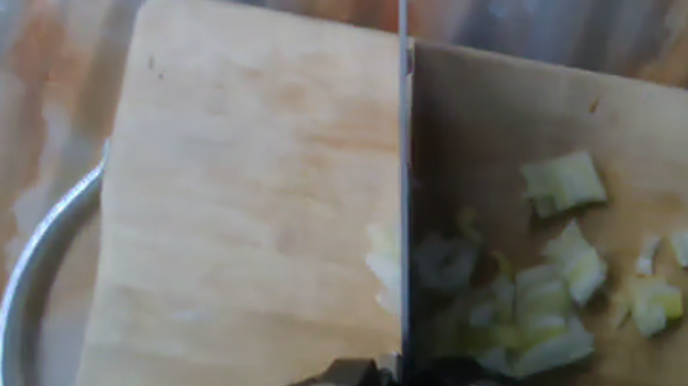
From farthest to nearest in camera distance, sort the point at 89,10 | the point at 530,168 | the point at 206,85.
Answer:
the point at 89,10, the point at 206,85, the point at 530,168

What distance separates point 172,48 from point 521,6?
12.3cm

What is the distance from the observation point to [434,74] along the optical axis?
0.261 m

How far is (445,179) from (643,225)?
0.069 m

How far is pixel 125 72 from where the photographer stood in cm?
29.9

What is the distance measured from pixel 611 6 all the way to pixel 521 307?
11.8 cm

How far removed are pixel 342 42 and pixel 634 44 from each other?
0.107 meters

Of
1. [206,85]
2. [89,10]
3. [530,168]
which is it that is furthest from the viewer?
[89,10]

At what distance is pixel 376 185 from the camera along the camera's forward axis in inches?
10.12

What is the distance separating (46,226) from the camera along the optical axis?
32.3 centimetres

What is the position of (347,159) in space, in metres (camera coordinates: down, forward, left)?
(-0.010, 0.259, -0.001)

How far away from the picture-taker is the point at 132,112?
0.975 ft

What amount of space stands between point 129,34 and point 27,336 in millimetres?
118

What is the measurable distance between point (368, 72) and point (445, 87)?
27 millimetres

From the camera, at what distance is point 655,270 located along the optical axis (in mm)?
268

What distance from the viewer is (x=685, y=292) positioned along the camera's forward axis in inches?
10.56

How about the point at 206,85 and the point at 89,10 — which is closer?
the point at 206,85

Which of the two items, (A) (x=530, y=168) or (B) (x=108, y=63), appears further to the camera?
(B) (x=108, y=63)

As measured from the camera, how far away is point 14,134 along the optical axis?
0.325 m

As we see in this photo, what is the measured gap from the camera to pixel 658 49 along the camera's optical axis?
0.972ft

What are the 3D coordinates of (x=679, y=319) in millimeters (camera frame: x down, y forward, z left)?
(41, 269, -108)

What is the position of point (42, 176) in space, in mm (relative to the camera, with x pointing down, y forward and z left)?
(-7, 326, 110)

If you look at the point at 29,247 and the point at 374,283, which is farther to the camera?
the point at 29,247
